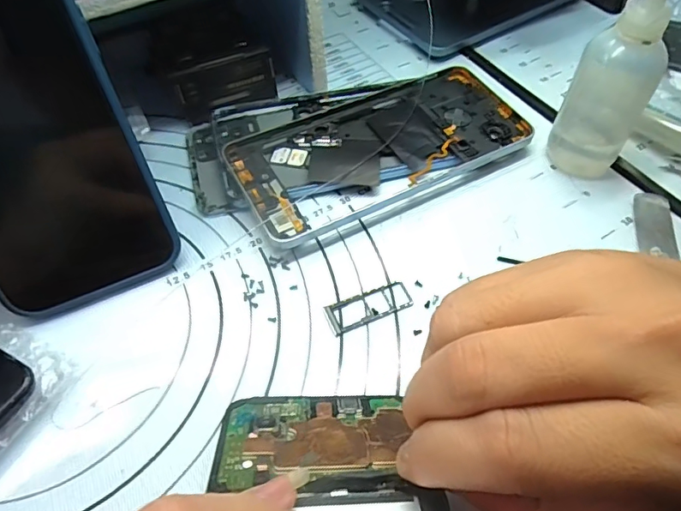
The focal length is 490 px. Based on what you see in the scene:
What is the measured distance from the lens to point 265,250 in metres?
0.245

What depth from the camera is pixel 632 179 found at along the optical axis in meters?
0.267

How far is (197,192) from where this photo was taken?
0.874ft

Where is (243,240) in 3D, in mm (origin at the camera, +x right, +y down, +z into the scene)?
(-48, -8, 249)

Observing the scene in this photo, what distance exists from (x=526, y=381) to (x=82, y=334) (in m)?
0.185

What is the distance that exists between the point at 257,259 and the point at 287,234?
0.064 feet

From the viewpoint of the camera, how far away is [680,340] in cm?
10.6

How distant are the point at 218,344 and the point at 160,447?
0.045 meters

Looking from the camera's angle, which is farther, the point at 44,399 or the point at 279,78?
the point at 279,78

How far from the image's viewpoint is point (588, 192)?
0.865ft

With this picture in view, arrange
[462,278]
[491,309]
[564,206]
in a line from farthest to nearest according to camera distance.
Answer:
[564,206] > [462,278] > [491,309]

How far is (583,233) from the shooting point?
24.8 centimetres

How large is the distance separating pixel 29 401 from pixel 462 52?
0.316 meters

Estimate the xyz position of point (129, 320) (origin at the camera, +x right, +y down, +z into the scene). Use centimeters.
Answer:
(-9.3, 2.9, 22.4)

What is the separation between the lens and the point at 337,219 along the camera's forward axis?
0.256m

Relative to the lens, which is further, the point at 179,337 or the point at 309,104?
the point at 309,104

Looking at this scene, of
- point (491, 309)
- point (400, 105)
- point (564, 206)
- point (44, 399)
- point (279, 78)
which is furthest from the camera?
point (279, 78)

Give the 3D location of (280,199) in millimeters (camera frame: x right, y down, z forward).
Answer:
(-30, -28, 253)

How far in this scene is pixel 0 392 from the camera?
193mm

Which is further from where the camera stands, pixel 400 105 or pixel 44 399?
pixel 400 105

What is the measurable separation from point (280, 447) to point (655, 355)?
11.6 cm

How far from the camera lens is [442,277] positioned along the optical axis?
0.762ft

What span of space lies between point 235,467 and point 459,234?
0.152 meters
